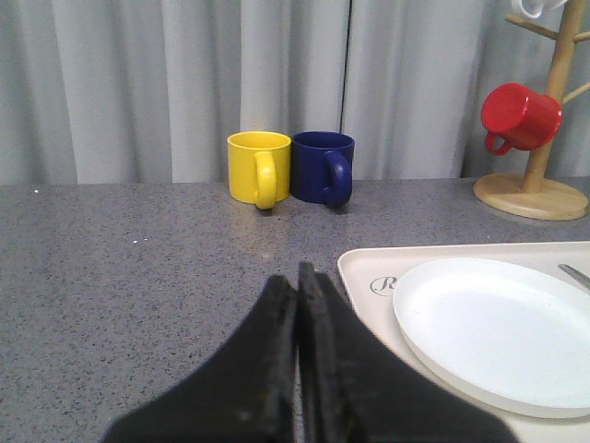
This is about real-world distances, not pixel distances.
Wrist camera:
The estimated distance from pixel [301, 83] to pixel [468, 340] is 43.1 cm.
Along the camera's viewing axis, pixel [223, 176] is 70.9 cm out.
distance from pixel [147, 132] to pixel [242, 120] is roughly 15.0 cm
Between pixel [24, 323] and pixel [126, 345], the distance is 9.8 cm.
Of pixel [24, 323] and pixel [147, 132], the one in front from the camera's view is pixel [24, 323].
